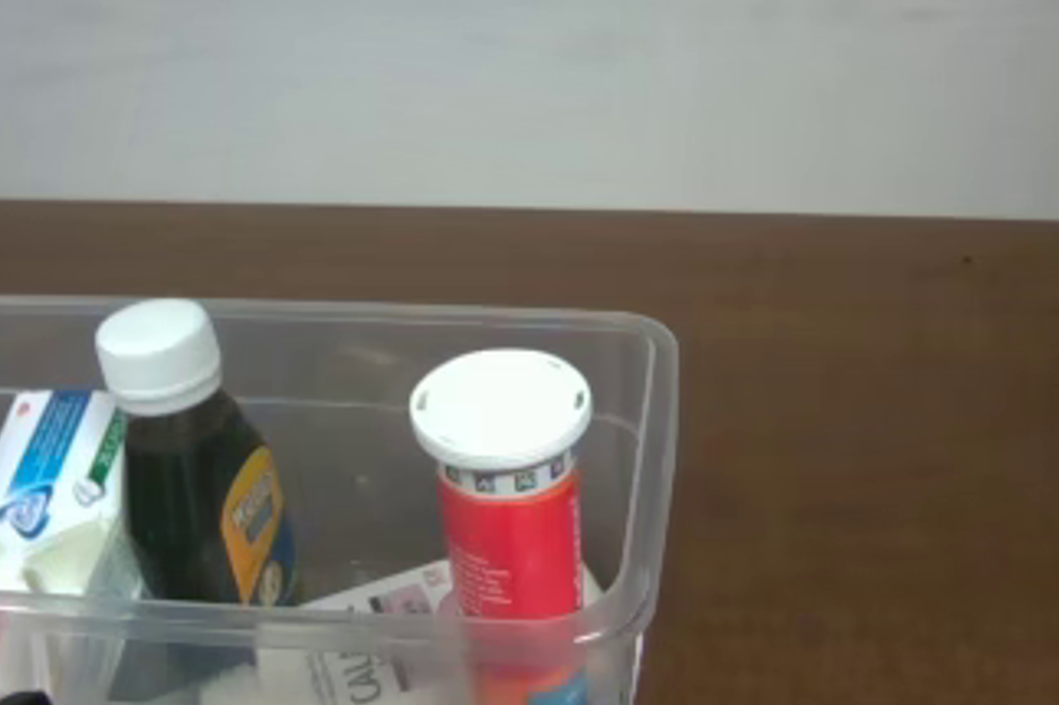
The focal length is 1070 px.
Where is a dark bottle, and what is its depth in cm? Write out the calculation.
Pixel: (211, 529)
Opposite edges: (125, 475), (265, 440)
Span in the image = √((265 - 125)² + (475 - 440)²) = 144 px
Physical span ≈ 4.0 cm
Distance = focal length × physical span / span in the image = 1070 × 4.0 / 144 = 29.7 cm
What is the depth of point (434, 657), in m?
0.21
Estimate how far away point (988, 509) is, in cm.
38.3
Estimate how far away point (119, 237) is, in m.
0.64
